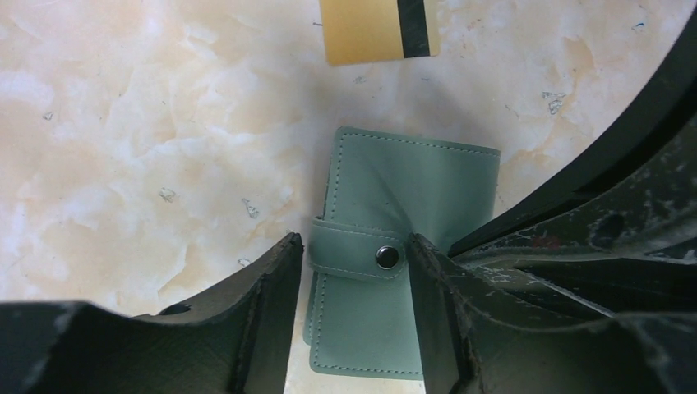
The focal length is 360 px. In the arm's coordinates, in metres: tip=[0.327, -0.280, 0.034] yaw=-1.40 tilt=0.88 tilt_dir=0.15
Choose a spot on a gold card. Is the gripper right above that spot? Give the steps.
Gold card: at (378, 30)
Going straight down, the gripper lands at: (354, 242)
Error right in the picture ~ 0.012 m
Error up in the picture ~ 0.097 m
Picture right, in the arm's axes = (cos(yaw), sin(yaw)) = (cos(-1.40), sin(-1.40)) = (0.170, -0.985)
Picture up, in the arm's axes = (-sin(yaw), cos(yaw)) = (0.985, 0.170)
Move = error right * picture right + error up * picture up = 0.012 * (0.170, -0.985) + 0.097 * (0.985, 0.170) = (0.098, 0.005) m
Target = tip + move = (0.327, -0.280) + (0.098, 0.005) = (0.425, -0.275) m
Length of the move = sqrt(0.098**2 + 0.005**2) = 0.098 m
Lined up (within 0.02 m)? 0.098 >= 0.02, so no
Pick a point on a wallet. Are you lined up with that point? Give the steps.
Wallet: at (413, 184)
Going straight down, the gripper lands at: (354, 242)
Error right in the picture ~ 0.025 m
Error up in the picture ~ 0.025 m
Picture right, in the arm's axes = (cos(yaw), sin(yaw)) = (cos(-1.40), sin(-1.40)) = (0.170, -0.985)
Picture up, in the arm's axes = (-sin(yaw), cos(yaw)) = (0.985, 0.170)
Move = error right * picture right + error up * picture up = 0.025 * (0.170, -0.985) + 0.025 * (0.985, 0.170) = (0.029, -0.020) m
Target = tip + move = (0.327, -0.280) + (0.029, -0.020) = (0.356, -0.300) m
Length of the move = sqrt(0.029**2 + (-0.020)**2) = 0.035 m
Lined up (within 0.02 m)? 0.035 >= 0.02, so no
